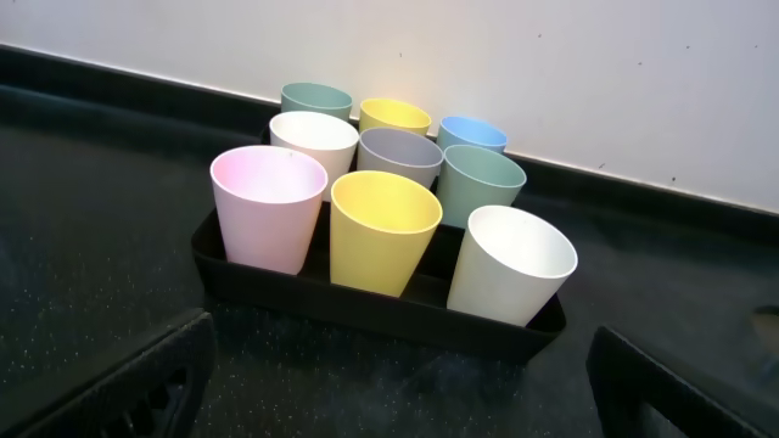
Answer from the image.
<question>Reading the picture as a north-up map, is the pink cup near (269, 178) further south than the white cup near (509, 273)?
(a) no (b) yes</question>
<answer>(a) no</answer>
<question>If the white cup near (509, 273) and the yellow cup near (385, 208) were packed in a box in reverse order from how the photo shows them, which side would the yellow cup near (385, 208) be on, left or right?
(a) left (b) right</question>
<answer>(b) right</answer>
<question>Suppose the robot is aiming for the pink cup near (269, 178) but is positioned above the white cup near (509, 273) by mistake. To fix this, should it move right or left?
(a) left (b) right</question>
<answer>(a) left</answer>
<question>Would a small pan to the right move the pink cup near (269, 178) closer to the edge of the picture?
(a) no (b) yes</question>
<answer>(b) yes</answer>
